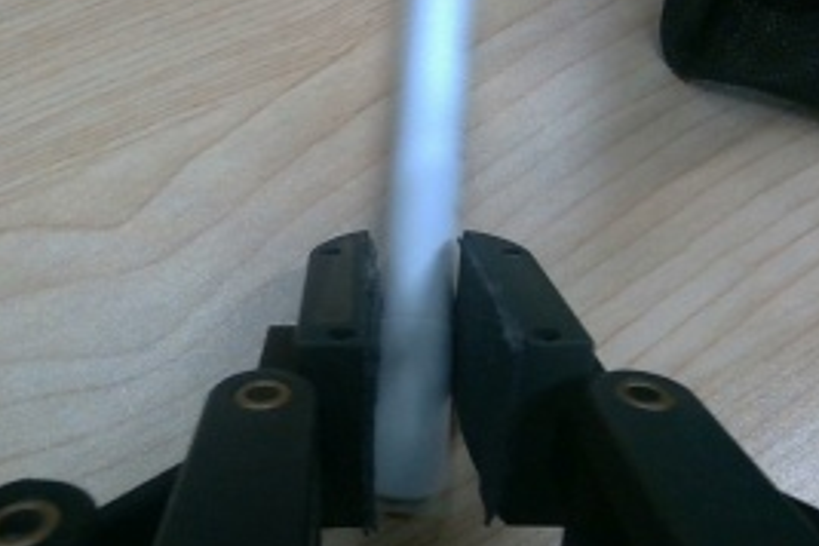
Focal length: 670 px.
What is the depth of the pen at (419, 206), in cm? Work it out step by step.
Actual span: about 1.1 cm
Edge pixels: (387, 205), (458, 209)
Span in the image = sqrt((458 - 387)^2 + (209 - 205)^2) = 71 px
Distance from the camera = focal length * actual span / span in the image = 670 * 1.1 / 71 = 10.4 cm
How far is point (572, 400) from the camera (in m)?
0.074
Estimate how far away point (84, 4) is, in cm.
14.6
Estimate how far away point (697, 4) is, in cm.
11.3
